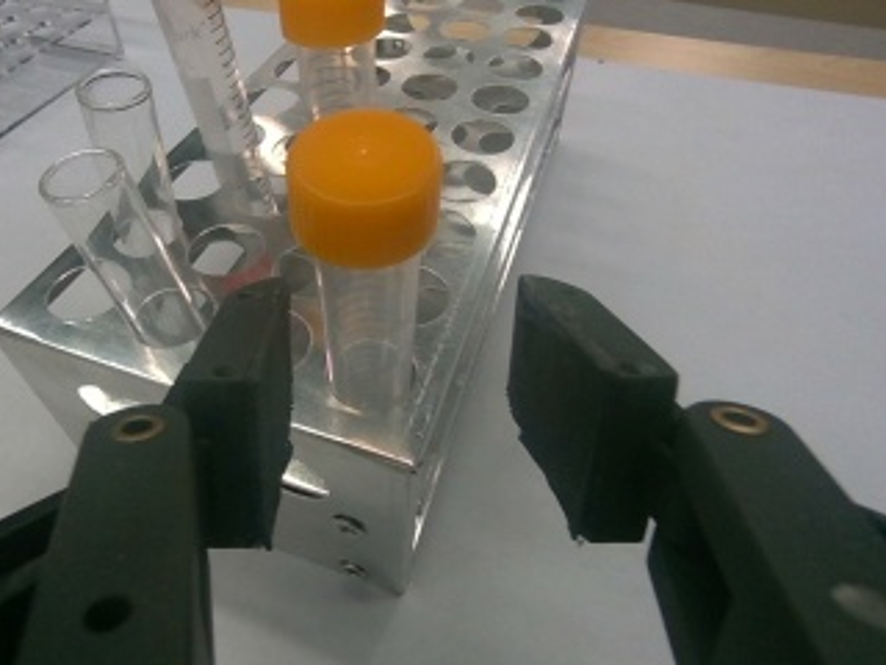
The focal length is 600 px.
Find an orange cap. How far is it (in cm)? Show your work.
Position in the image: (366, 156)
Opposite edges: (364, 109), (364, 267)
Size in pixels = 267 - 109 = 158 px
Actual size: about 2.0 cm
Depth = focal length * actual size / size in pixels = 600 * 2.0 / 158 = 7.6 cm
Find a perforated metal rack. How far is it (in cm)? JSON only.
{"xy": [474, 56], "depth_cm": 21.3}
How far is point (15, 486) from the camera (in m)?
0.190
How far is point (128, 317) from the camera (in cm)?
12.7
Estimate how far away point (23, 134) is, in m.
0.326
